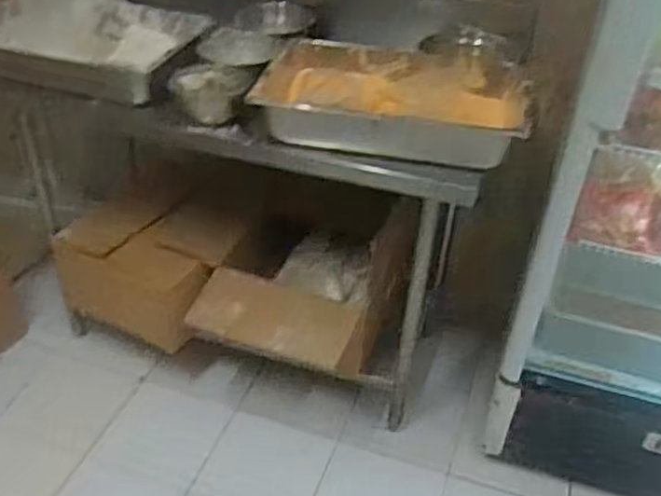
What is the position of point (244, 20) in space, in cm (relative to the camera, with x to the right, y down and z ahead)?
(-21.4, -55.1, 178.7)

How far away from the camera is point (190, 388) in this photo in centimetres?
205.6

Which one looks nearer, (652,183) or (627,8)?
(627,8)

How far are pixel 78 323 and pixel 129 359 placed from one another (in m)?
0.248

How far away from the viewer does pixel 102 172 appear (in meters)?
1.966

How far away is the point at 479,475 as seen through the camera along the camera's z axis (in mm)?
1818

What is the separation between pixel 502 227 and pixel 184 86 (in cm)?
101.2

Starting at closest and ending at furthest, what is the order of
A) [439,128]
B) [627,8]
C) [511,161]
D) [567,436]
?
[627,8]
[439,128]
[567,436]
[511,161]

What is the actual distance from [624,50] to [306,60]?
0.646 metres

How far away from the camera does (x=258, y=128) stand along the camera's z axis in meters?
1.472

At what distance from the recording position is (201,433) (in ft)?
6.349

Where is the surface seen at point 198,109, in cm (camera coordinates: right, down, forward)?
(-26.9, -27.5, 144.5)

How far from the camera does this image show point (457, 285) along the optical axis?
2175 mm

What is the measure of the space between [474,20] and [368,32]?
0.262m

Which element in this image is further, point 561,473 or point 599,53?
point 561,473

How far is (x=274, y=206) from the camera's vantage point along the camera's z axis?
190.7 centimetres

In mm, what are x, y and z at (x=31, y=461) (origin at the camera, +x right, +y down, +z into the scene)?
(-799, 570, 1805)

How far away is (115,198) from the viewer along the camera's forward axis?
2001 millimetres

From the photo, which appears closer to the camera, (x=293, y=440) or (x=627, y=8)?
(x=627, y=8)

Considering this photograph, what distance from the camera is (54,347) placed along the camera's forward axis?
2.177 meters

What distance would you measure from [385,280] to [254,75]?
0.615 metres

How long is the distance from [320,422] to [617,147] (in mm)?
1117

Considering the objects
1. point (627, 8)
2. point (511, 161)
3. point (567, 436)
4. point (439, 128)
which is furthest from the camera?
point (511, 161)
